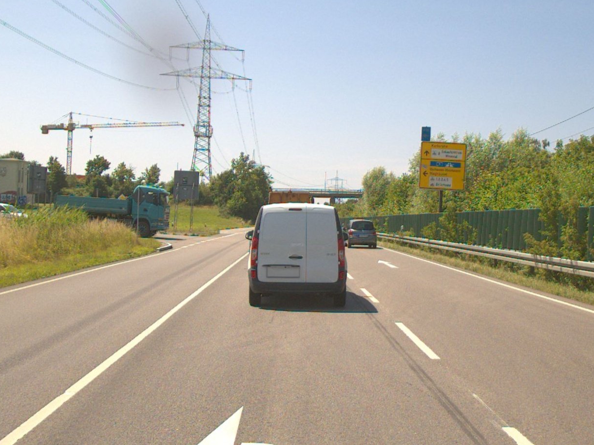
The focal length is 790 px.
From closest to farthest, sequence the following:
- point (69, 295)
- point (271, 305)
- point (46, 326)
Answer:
point (46, 326), point (271, 305), point (69, 295)

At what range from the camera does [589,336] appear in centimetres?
1075

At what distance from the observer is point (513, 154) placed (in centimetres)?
4336

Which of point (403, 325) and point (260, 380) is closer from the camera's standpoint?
point (260, 380)

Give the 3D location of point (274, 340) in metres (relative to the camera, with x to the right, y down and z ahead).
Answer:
(-0.29, 1.45, 10.18)

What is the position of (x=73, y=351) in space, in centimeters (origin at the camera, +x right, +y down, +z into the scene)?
(-257, 141, 910)

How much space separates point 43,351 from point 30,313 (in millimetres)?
4026

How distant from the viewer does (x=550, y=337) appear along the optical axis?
1058cm

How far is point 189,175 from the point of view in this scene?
7306 cm

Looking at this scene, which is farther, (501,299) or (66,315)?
(501,299)

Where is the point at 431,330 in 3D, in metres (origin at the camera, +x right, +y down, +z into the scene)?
(1.90, 1.45, 11.13)

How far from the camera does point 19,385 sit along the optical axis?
7.32 m

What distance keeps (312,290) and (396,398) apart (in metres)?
6.45

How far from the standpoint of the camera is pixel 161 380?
24.6ft

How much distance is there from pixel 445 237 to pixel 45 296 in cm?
2228

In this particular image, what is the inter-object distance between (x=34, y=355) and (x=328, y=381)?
11.4 feet

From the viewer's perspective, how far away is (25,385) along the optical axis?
731cm

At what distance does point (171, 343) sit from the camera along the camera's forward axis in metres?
9.80

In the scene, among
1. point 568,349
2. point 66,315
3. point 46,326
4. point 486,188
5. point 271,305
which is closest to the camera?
point 568,349

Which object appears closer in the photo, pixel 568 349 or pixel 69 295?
pixel 568 349

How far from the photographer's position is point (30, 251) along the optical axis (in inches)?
1021

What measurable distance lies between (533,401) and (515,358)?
7.57ft

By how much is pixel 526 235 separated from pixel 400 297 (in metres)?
5.73
